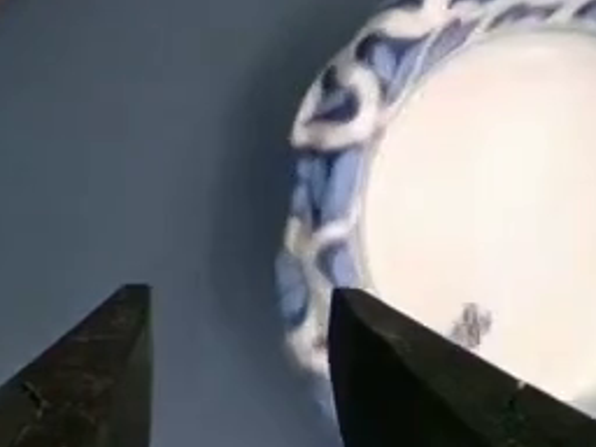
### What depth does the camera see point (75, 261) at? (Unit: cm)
25.2 centimeters from the camera.

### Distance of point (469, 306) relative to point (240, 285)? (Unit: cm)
The distance is about 7.9 centimeters.

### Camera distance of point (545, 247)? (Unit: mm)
286 millimeters, roughly.

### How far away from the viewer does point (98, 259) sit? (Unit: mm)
About 255 millimeters from the camera.

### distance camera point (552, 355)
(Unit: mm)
Depth: 283 millimeters.

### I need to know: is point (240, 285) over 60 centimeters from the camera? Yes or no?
No

